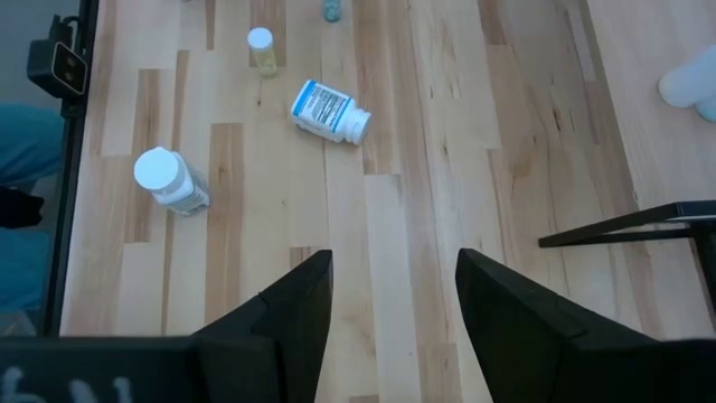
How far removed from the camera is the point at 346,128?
403 mm

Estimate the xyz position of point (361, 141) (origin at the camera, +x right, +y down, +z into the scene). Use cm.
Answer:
(-0.3, -7.5, 43.8)

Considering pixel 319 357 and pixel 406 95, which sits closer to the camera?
pixel 319 357

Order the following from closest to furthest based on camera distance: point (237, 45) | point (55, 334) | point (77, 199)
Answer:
1. point (55, 334)
2. point (77, 199)
3. point (237, 45)

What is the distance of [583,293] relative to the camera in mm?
410

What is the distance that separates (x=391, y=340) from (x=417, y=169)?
0.643 ft

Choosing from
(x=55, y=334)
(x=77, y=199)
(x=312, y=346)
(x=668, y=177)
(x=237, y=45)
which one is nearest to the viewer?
(x=312, y=346)

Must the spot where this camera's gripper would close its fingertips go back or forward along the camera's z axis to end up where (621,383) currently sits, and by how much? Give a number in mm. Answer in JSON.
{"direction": "back", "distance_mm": 62}

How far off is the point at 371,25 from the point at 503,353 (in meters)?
0.48

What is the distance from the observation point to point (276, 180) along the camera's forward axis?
0.42 m

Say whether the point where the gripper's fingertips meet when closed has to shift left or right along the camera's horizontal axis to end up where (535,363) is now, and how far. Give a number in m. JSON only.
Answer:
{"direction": "right", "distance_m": 0.021}

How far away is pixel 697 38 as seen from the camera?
32.9 cm

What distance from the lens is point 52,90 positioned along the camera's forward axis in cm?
38.9

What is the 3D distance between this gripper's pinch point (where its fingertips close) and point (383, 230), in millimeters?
304

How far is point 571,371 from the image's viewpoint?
5.6 centimetres

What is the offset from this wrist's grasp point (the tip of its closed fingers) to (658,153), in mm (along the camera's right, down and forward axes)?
(233, -60, 188)

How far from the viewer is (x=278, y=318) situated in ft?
0.21

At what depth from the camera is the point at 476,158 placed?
44.4cm

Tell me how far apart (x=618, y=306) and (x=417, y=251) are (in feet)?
0.78

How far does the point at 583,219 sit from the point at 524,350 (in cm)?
43.2

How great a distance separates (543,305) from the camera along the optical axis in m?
0.07

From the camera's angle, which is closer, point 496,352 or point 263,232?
point 496,352

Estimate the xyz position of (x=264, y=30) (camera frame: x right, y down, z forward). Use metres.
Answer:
(-0.109, -0.189, 0.395)

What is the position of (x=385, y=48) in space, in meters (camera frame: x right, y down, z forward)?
(0.027, -0.203, 0.473)

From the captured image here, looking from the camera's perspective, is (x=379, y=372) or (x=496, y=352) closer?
(x=496, y=352)

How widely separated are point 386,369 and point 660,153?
31.8 centimetres

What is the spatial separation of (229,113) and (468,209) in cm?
30.6
